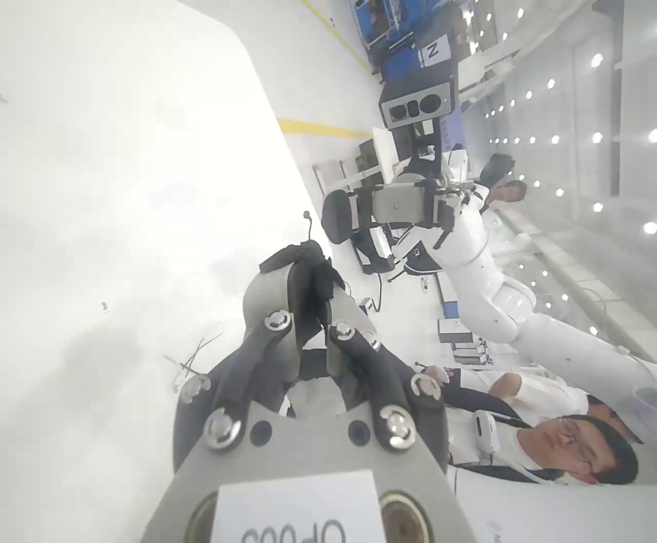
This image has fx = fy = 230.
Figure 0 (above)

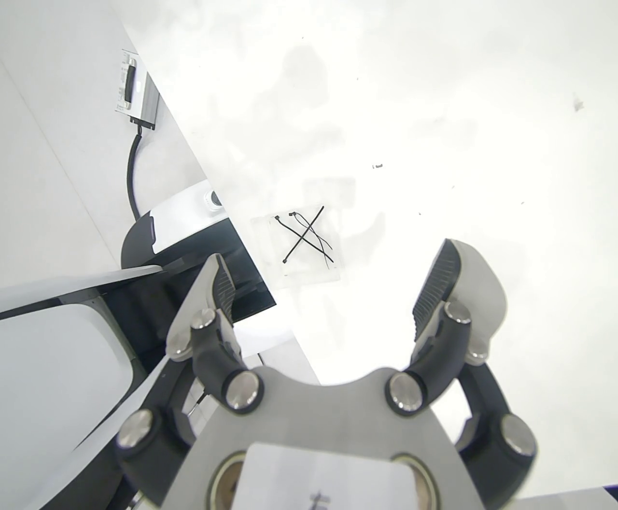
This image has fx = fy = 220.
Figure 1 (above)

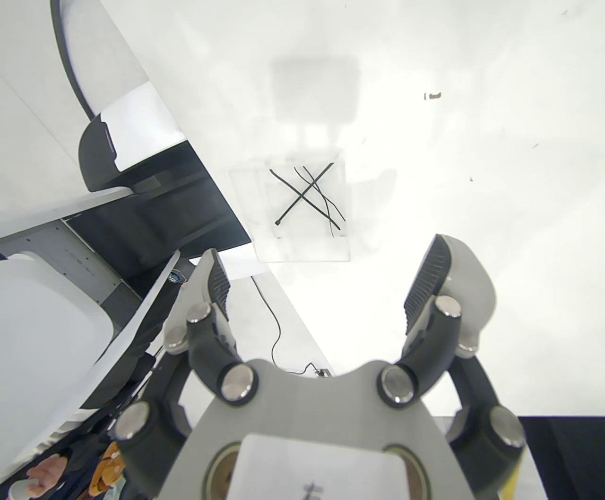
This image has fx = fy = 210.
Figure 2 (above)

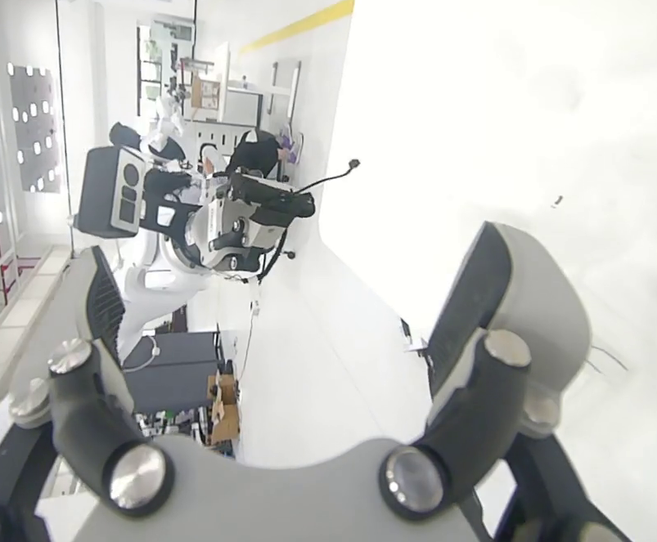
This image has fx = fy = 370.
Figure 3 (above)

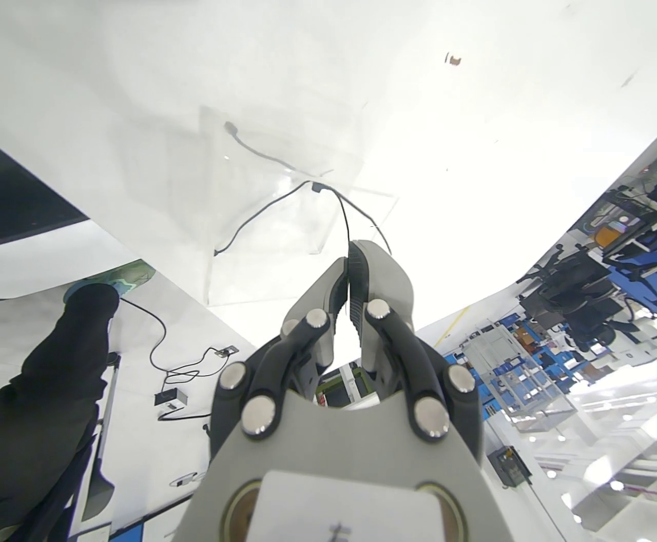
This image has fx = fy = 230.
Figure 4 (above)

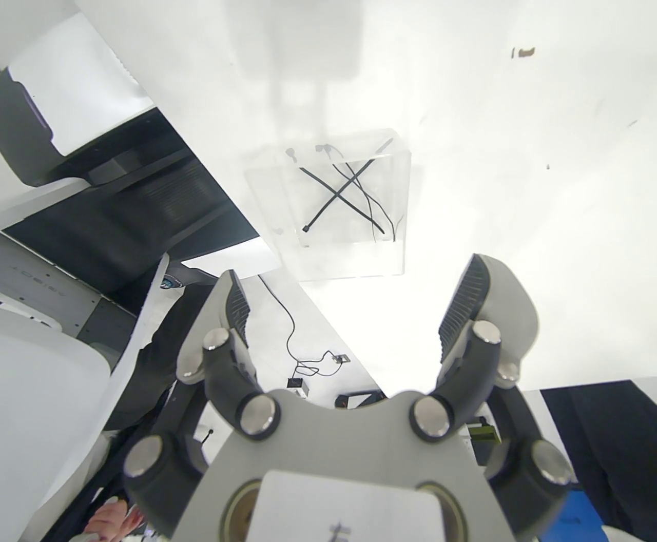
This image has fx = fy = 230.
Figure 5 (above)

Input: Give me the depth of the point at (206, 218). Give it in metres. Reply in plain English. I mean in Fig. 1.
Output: The estimated depth of the point at (206, 218) from the camera is 0.63 metres.
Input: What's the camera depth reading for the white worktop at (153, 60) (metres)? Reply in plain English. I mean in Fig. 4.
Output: Relative to the camera, the white worktop at (153, 60) sits at a depth of 0.09 metres.
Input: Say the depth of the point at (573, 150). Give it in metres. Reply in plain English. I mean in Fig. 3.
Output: Seen from the camera, the point at (573, 150) lies at a depth of 0.32 metres.
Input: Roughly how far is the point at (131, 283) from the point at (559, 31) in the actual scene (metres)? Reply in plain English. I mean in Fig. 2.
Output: The 3D distance between the point at (131, 283) and the point at (559, 31) comes to 0.80 metres.
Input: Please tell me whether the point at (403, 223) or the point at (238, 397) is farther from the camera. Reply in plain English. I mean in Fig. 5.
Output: Given the point at (403, 223) and the point at (238, 397), the farther one from the lens is the point at (403, 223).
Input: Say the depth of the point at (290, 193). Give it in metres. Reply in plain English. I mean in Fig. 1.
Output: The point at (290, 193) appears at a camera distance of 0.28 metres.
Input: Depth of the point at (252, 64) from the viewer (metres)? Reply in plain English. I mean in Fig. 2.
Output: The point at (252, 64) is at a depth of 0.16 metres.
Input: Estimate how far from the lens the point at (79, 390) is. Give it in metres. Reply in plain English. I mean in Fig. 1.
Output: The point at (79, 390) sits 0.24 metres from the camera.
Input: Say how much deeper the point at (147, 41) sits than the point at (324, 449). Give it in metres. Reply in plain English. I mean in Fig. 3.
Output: Along the optical axis, the point at (147, 41) is offset behind the point at (324, 449) by 2.95 metres.
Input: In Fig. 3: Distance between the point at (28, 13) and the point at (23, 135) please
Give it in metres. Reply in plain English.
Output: Between the point at (28, 13) and the point at (23, 135), the distance is 2.07 metres.
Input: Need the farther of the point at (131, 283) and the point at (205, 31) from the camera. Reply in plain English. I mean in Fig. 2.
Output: Of the point at (131, 283) and the point at (205, 31), the more remote from the camera is the point at (131, 283).
